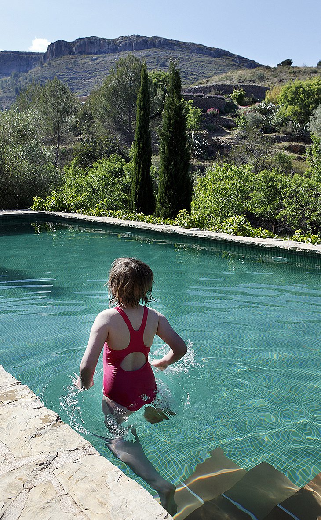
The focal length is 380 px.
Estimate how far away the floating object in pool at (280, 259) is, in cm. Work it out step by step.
Endpoints: (271, 258), (288, 260)
Physical size ≈ 32.7 cm
Apparent size = √((288 − 271)² + (260 − 258)²) = 17 px
Distance from the camera = focal length × physical size ÷ apparent size = 380 × 32.7 ÷ 17 = 730.9 cm
